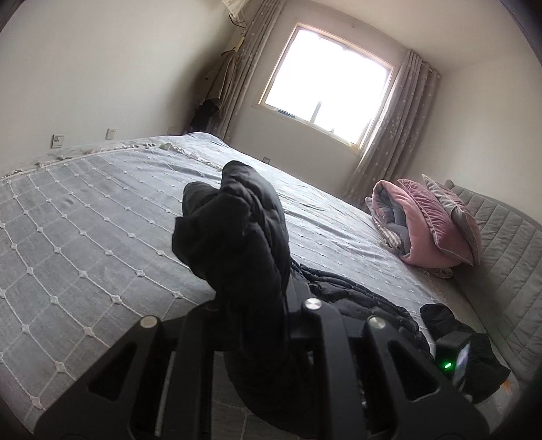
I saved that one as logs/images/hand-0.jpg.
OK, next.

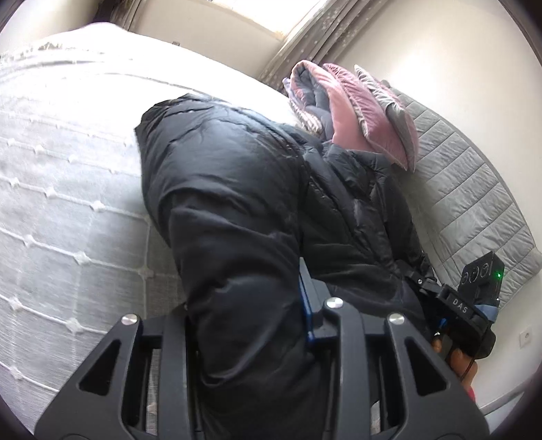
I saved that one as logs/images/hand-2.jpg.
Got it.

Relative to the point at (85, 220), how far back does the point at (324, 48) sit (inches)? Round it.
61
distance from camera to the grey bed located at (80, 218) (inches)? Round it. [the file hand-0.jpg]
11
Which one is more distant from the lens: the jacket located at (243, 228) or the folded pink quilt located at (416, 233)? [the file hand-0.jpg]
folded pink quilt
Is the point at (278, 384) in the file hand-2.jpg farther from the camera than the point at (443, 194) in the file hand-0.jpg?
No
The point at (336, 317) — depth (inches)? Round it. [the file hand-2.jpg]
3
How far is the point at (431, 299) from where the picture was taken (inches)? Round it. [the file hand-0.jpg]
30
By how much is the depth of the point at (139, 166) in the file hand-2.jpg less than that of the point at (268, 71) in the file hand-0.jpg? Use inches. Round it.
67
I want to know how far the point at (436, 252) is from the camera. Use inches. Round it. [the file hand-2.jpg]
33
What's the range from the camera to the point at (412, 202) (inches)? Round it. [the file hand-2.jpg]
39
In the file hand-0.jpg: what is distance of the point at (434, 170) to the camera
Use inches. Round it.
69
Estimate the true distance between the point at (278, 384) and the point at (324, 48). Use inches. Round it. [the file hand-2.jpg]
104
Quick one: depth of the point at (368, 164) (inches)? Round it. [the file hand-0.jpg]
88
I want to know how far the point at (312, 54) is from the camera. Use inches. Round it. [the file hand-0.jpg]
76
